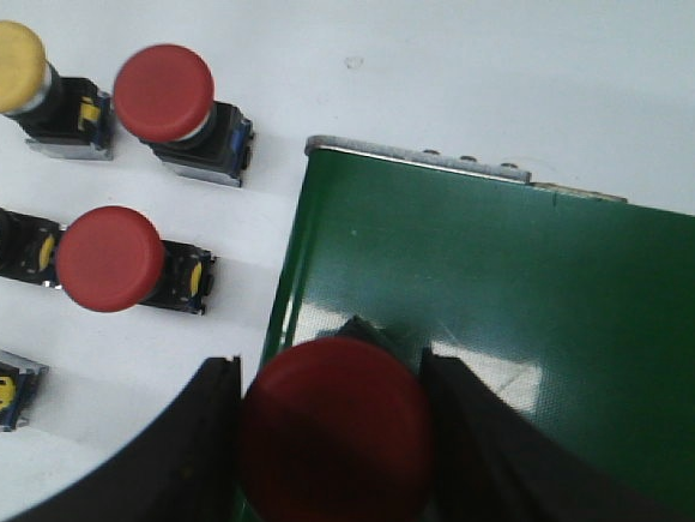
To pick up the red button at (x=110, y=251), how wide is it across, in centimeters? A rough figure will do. 4 centimeters.
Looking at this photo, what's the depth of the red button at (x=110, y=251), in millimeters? 209 millimeters.
